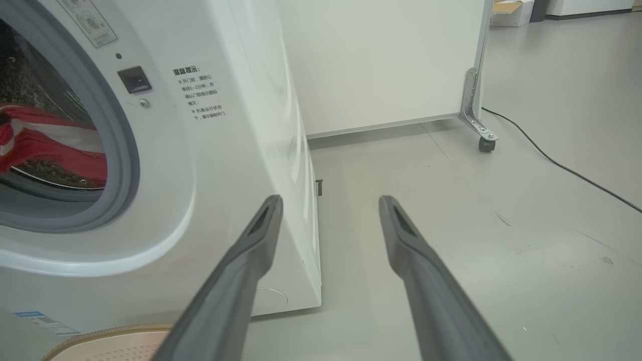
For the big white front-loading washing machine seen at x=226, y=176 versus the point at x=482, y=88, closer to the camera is the big white front-loading washing machine seen at x=226, y=176.
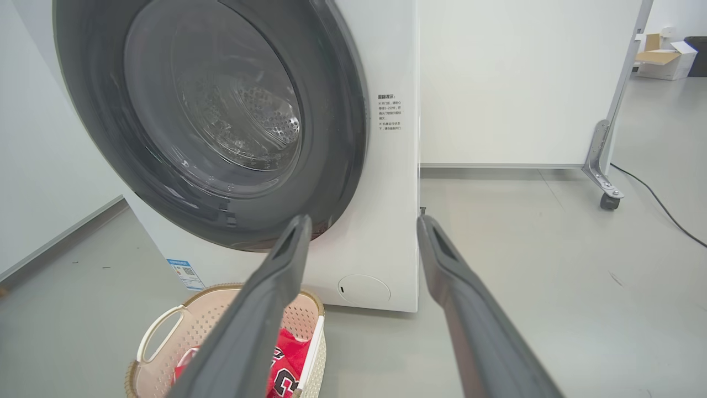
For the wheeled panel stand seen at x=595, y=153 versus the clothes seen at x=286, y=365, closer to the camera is the clothes.
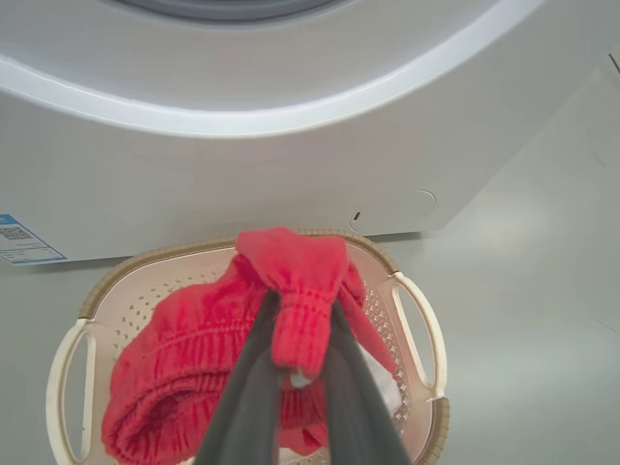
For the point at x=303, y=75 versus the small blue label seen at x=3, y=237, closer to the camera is the point at x=303, y=75.
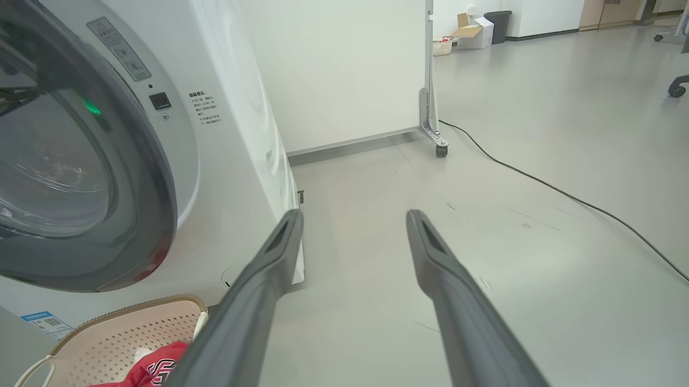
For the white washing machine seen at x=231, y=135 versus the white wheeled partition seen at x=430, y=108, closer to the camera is the white washing machine.
